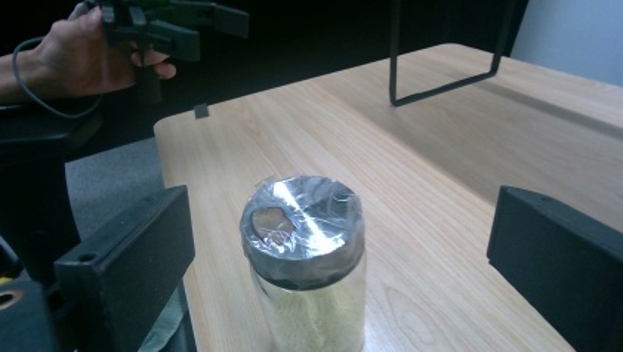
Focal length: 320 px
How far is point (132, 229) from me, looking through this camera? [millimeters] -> 70 millimeters
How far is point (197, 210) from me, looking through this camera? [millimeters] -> 383 millimeters
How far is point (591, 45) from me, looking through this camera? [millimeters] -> 1344 millimeters
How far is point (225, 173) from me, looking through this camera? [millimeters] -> 441 millimeters
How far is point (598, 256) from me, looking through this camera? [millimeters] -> 63 millimeters
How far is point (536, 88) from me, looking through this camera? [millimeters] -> 561 millimeters
